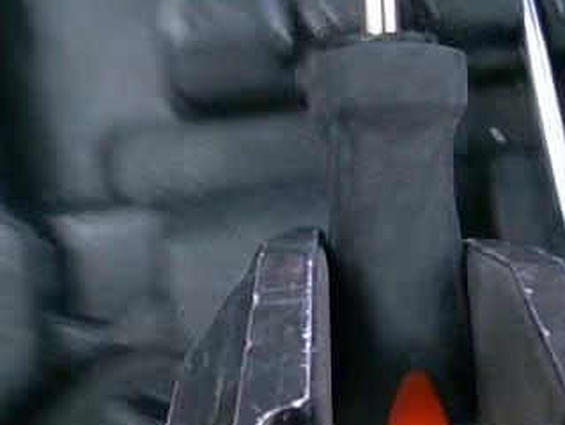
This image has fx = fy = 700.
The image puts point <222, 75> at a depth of 4.8 in.
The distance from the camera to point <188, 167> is 4.9 in.
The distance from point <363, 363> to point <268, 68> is 2.2 in.
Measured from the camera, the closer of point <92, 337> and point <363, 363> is point <363, 363>.
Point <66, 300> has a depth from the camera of 4.7 in.
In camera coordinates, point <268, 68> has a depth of 4.8 in.
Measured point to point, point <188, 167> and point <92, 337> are 1.3 in apart.
